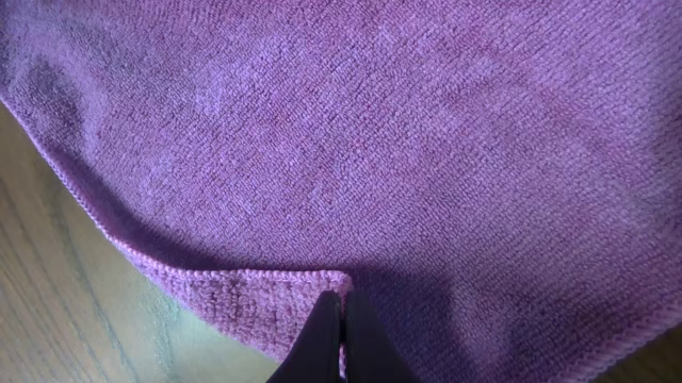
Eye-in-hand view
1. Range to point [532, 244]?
10.5 cm
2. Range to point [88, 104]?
15.1 cm
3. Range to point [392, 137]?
11.9 cm
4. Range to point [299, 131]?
12.7 cm
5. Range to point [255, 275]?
12.8 cm
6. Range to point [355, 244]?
12.0 cm
